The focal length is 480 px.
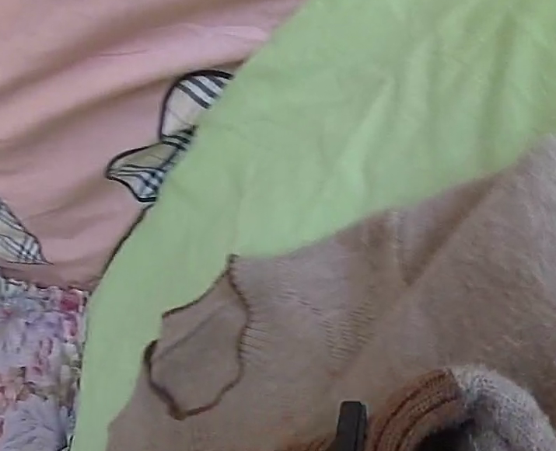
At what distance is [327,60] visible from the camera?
296mm

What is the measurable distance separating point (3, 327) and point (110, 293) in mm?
270

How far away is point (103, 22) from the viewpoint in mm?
366

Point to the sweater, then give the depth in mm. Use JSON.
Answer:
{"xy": [463, 279], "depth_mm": 129}

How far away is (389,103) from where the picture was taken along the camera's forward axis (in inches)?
9.05

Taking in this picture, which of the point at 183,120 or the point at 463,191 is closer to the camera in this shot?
the point at 463,191

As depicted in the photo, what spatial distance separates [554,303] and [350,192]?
0.142 m

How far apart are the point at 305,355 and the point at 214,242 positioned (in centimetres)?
15.5

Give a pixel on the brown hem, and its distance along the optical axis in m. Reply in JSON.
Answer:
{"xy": [417, 403], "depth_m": 0.087}

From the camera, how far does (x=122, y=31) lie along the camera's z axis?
14.76 inches

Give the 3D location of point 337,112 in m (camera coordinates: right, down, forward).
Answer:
(0.032, -0.065, 0.269)

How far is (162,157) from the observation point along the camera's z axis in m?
0.491

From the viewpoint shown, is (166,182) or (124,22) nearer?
(124,22)

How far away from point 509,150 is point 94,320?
59.5 cm

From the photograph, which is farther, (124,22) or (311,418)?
(124,22)

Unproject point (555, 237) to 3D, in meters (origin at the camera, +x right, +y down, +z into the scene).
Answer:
(0.072, 0.002, 0.110)

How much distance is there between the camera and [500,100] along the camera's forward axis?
16.7 cm

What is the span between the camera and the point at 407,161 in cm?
20.7

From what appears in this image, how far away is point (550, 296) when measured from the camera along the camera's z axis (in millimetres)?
103
